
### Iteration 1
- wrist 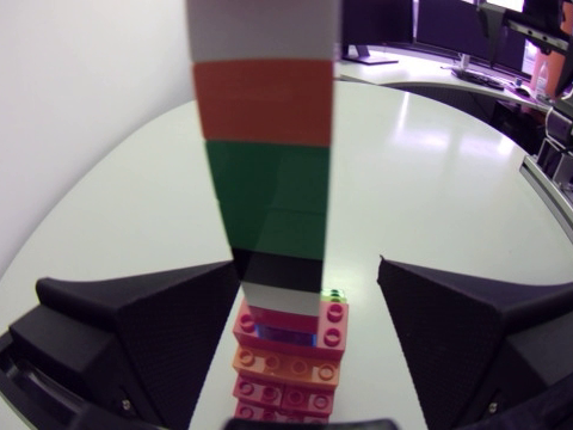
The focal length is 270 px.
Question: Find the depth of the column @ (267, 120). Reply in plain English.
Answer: 5.5 cm from the camera.

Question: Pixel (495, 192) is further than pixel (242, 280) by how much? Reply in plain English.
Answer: My estimate is 24.8 cm.


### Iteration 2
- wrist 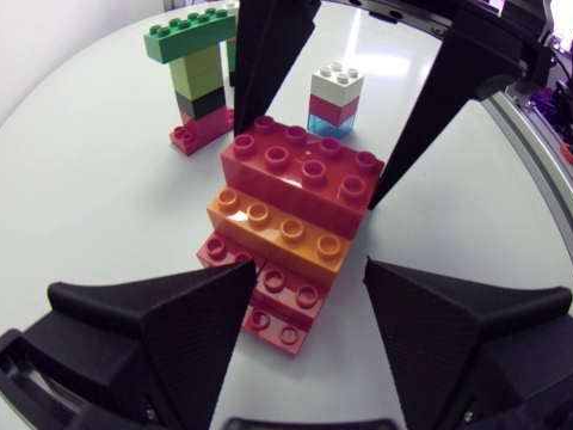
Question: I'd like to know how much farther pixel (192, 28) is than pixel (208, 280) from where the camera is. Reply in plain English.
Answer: Roughly 5.7 cm farther from the camera.

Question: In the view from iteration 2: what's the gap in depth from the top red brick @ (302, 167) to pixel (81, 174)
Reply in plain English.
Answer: 10.4 cm behind.

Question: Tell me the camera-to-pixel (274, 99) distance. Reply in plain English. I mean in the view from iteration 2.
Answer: Pixel (274, 99) sits about 26.6 cm away.

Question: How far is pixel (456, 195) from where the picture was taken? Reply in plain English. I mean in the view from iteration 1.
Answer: That's 34.7 cm.

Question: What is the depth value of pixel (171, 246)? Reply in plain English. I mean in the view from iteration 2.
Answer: Close to 16.8 cm.

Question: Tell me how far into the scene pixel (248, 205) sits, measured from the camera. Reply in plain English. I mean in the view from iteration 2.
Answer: Close to 12.0 cm.

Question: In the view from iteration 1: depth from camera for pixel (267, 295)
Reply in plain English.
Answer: Its depth is about 10.3 cm.

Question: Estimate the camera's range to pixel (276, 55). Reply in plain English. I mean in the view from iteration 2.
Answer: Pixel (276, 55) sits about 11.0 cm away.

